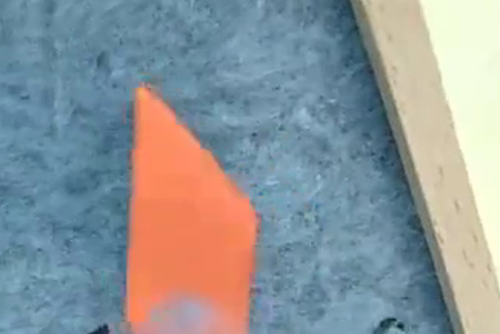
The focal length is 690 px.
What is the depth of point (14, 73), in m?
0.134
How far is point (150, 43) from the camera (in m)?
0.131
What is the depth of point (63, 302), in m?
0.152
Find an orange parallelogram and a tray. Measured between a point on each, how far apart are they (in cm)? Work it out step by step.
Orange parallelogram: at (190, 257), depth: about 14.0 cm
Tray: at (422, 125), depth: about 12.8 cm
Offset across the image: about 4.8 cm
Depth offset = 14.0 - 12.8 = 1.2 cm
Straight-line distance = sqrt(offset across the image^2 + depth offset^2) = sqrt(4.8^2 + 1.2^2) = 4.9 cm
